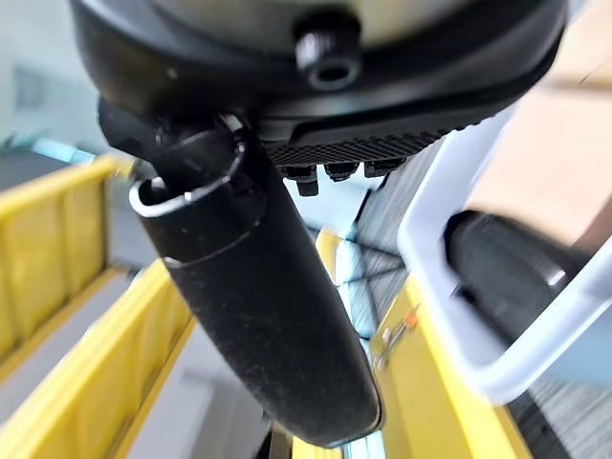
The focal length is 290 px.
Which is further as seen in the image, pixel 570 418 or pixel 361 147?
pixel 570 418

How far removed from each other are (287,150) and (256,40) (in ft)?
0.10

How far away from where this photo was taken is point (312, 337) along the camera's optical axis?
0.07m

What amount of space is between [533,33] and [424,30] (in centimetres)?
2.0

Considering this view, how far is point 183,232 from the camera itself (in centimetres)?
5.5

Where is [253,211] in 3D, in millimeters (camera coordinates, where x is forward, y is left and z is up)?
(57, 10, 5)

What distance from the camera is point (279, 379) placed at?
0.232 feet

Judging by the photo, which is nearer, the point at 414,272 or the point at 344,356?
the point at 344,356

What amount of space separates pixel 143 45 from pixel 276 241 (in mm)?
39

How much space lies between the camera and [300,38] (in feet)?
0.14

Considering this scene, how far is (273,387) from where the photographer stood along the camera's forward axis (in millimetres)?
72

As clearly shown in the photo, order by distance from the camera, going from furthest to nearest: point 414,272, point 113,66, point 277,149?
point 414,272 → point 277,149 → point 113,66

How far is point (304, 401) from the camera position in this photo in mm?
75

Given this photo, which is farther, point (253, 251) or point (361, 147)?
point (361, 147)

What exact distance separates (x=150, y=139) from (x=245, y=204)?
22 millimetres

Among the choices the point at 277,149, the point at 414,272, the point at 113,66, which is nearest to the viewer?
the point at 113,66

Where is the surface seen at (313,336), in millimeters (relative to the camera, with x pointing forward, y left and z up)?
(68, -2, -23)

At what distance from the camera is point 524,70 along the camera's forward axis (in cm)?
5.4

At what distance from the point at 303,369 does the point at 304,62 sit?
6.5 centimetres

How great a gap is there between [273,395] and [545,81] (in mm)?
570

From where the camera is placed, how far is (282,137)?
64 millimetres

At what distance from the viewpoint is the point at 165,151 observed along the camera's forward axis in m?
0.06

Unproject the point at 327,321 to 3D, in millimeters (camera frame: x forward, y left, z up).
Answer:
(69, -5, -20)
